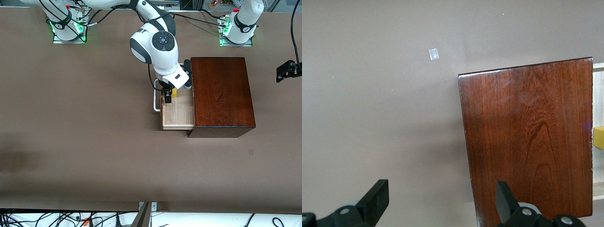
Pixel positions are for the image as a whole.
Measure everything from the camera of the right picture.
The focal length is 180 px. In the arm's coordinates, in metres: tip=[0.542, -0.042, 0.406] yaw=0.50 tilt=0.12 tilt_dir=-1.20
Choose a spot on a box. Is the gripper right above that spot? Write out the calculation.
Box: at (528, 142)
Going straight down, the gripper lands at: (453, 108)
Gap right in the image ≈ 0.157 m
Gap up in the image ≈ -0.037 m
Image right, in the arm's axes = (cos(yaw), sin(yaw)) = (cos(0.50), sin(0.50)) = (0.878, 0.479)
Image up, in the arm's axes = (-sin(yaw), cos(yaw)) = (-0.479, 0.878)
Move = gap right · image right + gap up · image up = 0.157 · (0.878, 0.479) + (-0.037) · (-0.479, 0.878) = (0.156, 0.043) m
Goal = tip + move = (0.542, -0.042) + (0.156, 0.043) = (0.698, 0.001) m
Length of the move = √(0.156² + 0.043²) = 0.162 m
Lined up (within 0.02 m)? 0.162 ≥ 0.02, so no
